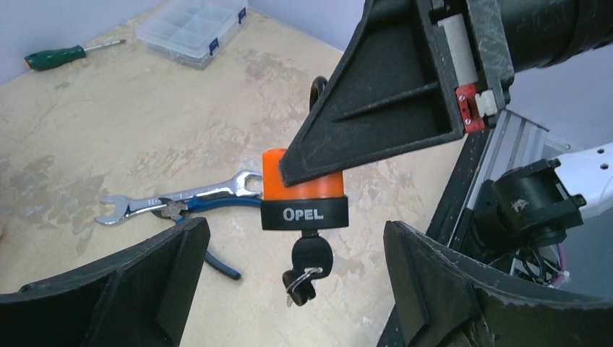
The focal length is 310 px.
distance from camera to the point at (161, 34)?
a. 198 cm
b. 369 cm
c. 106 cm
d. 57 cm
d
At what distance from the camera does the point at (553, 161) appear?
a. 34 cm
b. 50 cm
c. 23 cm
a
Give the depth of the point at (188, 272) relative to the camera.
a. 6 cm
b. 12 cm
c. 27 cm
b
